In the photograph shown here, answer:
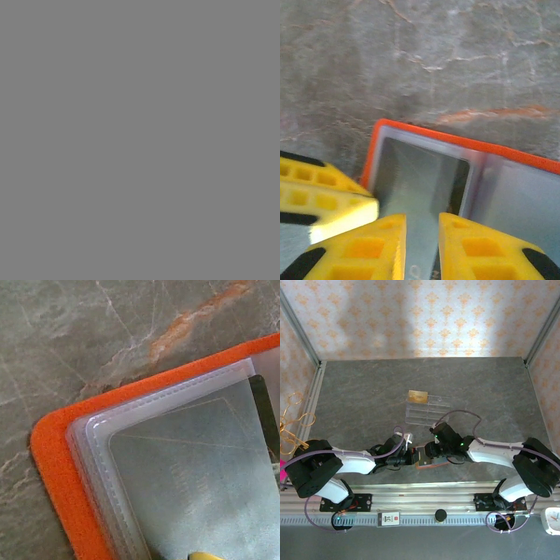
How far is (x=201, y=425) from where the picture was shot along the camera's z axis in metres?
0.101

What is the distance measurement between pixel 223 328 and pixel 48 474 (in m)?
0.074

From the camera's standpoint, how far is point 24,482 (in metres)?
0.084

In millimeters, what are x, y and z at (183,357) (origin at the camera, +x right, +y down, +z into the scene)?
(13, -19, 111)

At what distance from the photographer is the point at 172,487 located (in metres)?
0.095

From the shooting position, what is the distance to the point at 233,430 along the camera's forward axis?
10.6 centimetres

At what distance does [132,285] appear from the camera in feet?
0.341

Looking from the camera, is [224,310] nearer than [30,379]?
No

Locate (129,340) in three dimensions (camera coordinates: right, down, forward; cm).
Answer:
(-0.3, -2.1, 10.2)

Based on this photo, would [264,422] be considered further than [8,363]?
Yes

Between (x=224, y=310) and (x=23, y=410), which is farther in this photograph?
(x=224, y=310)

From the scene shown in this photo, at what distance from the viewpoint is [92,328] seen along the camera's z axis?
97 mm

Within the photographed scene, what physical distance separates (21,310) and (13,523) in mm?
47

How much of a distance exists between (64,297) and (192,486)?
2.27 inches

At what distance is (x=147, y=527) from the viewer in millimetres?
91

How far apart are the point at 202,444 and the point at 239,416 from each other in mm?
16

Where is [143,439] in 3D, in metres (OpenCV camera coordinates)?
(0.001, 0.005, 0.093)

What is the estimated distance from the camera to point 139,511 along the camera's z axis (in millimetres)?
91

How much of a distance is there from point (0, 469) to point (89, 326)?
1.60 inches

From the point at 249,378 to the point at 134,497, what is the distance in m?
0.053

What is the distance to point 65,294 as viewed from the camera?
9.4 centimetres
